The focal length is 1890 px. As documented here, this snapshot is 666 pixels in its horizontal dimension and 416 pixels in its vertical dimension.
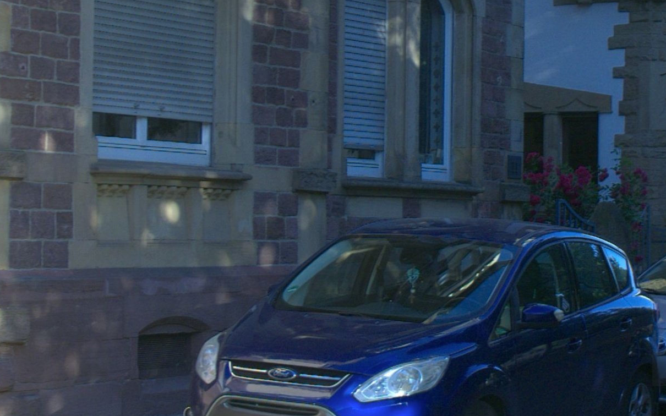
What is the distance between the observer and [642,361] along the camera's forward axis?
495 inches

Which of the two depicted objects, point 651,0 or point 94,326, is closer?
point 94,326

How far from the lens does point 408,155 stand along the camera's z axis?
17.6m

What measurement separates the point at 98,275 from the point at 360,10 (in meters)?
4.58

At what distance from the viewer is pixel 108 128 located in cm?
1417

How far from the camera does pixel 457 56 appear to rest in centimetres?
1884

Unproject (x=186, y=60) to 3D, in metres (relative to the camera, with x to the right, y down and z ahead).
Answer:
(-1.12, -1.12, 14.39)

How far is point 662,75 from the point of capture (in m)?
24.3

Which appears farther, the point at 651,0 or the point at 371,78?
the point at 651,0

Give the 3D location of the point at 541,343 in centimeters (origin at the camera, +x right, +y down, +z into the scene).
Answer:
(124, 80, 1124)

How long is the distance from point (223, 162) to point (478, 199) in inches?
170

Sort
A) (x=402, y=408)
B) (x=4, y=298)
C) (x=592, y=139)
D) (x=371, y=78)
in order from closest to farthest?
(x=402, y=408) → (x=4, y=298) → (x=371, y=78) → (x=592, y=139)

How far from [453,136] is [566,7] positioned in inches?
266

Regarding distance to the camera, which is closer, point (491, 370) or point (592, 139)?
point (491, 370)

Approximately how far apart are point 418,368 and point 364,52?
681cm

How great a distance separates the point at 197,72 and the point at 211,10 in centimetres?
52

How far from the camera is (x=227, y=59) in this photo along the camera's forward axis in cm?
1481

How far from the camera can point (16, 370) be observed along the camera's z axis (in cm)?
1240

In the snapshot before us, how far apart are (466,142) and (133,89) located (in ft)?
18.5

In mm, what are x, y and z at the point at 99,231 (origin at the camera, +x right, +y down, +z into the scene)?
(-1634, 163, 13204)

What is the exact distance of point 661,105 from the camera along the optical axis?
24311 mm

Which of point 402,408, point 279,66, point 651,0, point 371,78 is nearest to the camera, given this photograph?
point 402,408

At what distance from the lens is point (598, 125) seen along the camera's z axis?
24934mm
